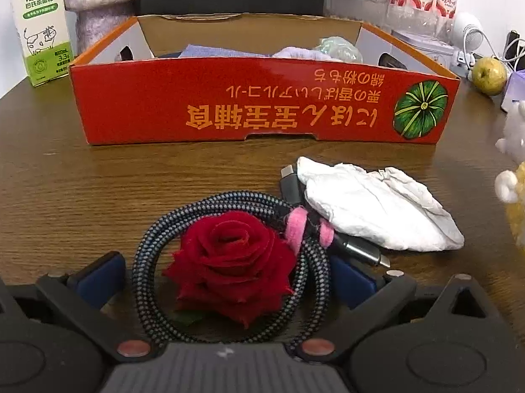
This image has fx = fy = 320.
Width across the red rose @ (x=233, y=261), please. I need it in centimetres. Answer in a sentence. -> The red rose @ (x=233, y=261) has a width of 4.7 cm.
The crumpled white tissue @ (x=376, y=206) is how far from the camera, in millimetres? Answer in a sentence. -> The depth of the crumpled white tissue @ (x=376, y=206) is 152 mm.
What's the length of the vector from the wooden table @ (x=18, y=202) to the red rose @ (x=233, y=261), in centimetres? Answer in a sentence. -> A string stretched from the wooden table @ (x=18, y=202) to the red rose @ (x=233, y=261) would measure 17.3 cm.
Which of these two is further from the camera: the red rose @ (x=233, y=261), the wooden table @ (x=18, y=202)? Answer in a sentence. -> Of the red rose @ (x=233, y=261) and the wooden table @ (x=18, y=202), the more distant from the viewpoint is the wooden table.
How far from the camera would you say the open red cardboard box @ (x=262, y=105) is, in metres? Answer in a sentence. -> Relative to the camera, the open red cardboard box @ (x=262, y=105) sits at a depth of 0.229 m.
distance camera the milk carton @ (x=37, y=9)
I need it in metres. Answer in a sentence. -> The milk carton @ (x=37, y=9) appears at a camera distance of 0.321 m.
